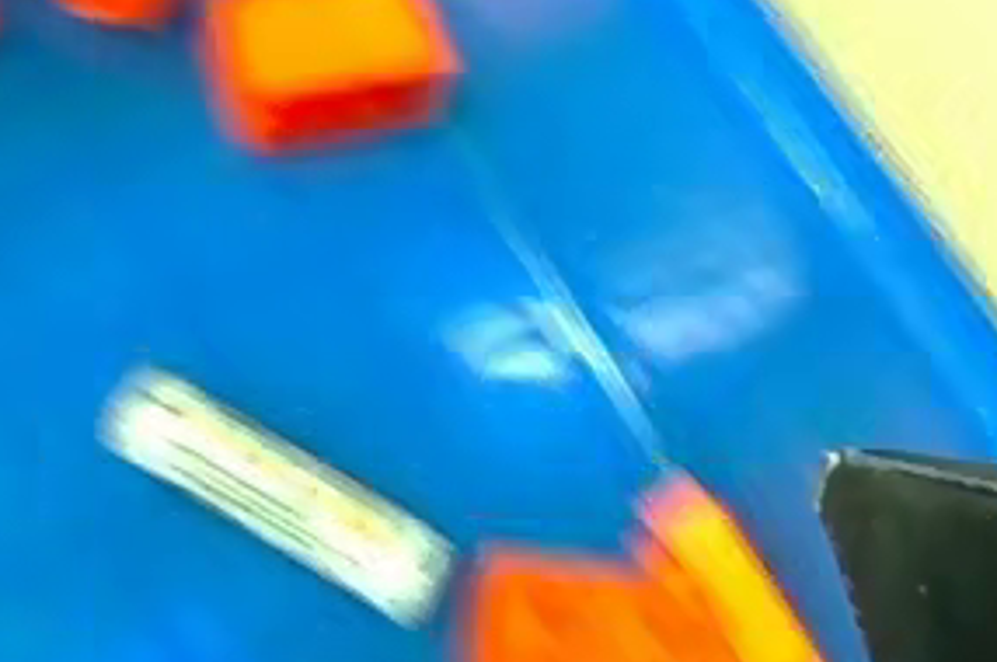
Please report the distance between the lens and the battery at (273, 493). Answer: approx. 0.187 m
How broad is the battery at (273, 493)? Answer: approx. 0.014 m
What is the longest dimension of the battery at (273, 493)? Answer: approx. 0.054 m
